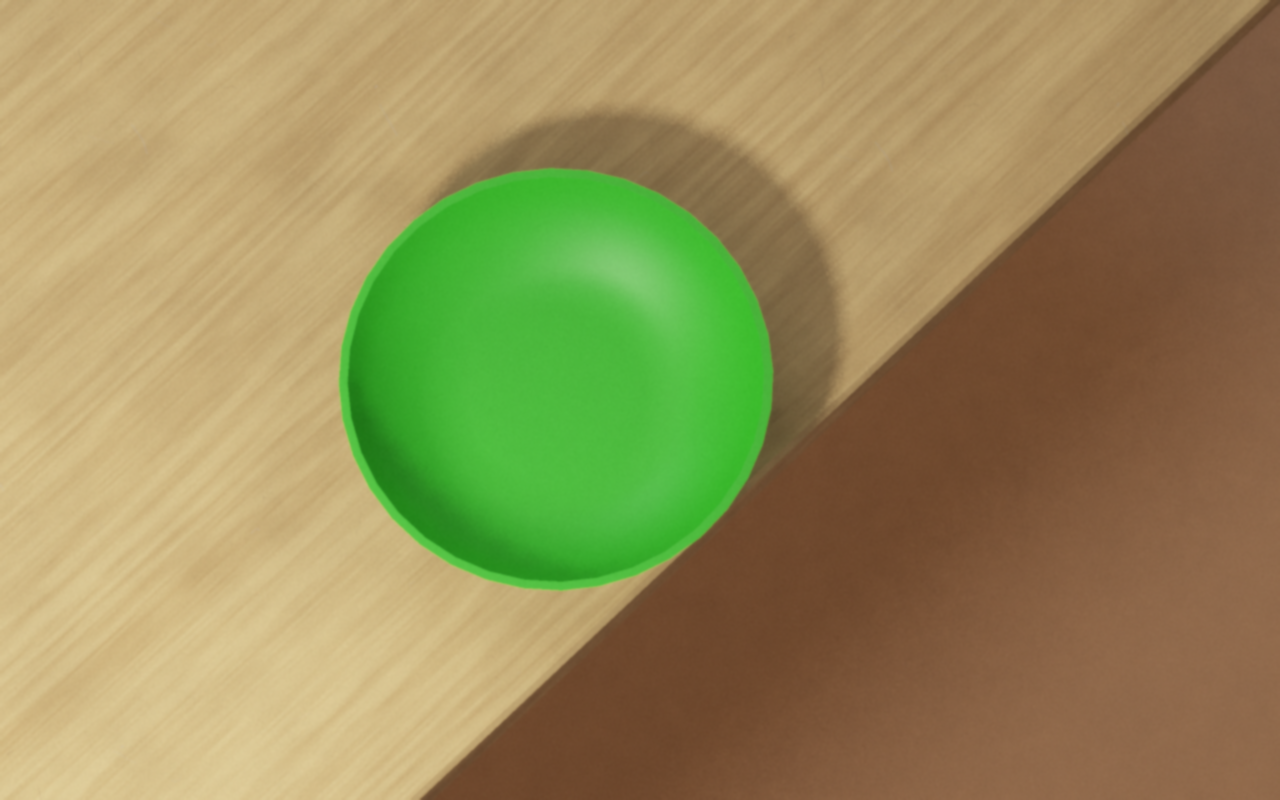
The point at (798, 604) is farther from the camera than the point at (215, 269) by 0.82 m.
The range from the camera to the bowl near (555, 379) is 1.47 m.
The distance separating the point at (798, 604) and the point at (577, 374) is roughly 0.85 m.
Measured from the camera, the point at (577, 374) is 1.47 m away.
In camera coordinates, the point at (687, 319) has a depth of 1.47 m.
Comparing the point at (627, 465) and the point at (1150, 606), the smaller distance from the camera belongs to the point at (627, 465).
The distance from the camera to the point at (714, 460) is 1.45 m.
